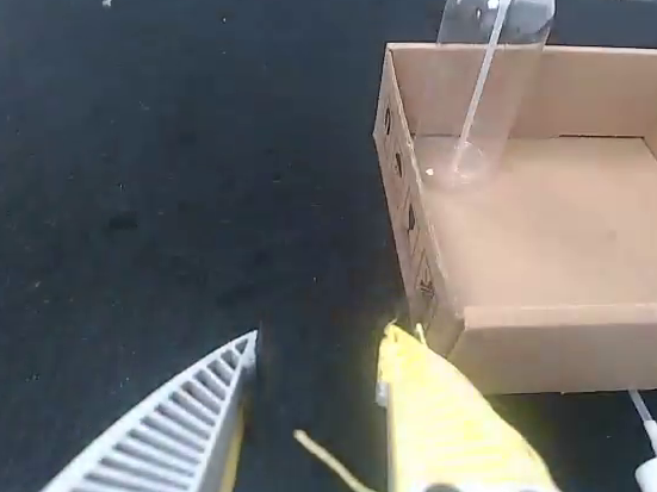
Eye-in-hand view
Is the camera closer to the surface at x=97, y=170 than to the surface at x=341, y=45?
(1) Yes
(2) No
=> 1
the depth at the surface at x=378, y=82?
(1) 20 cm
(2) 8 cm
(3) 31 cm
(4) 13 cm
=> 3
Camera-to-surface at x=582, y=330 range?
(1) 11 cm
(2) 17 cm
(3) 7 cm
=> 2
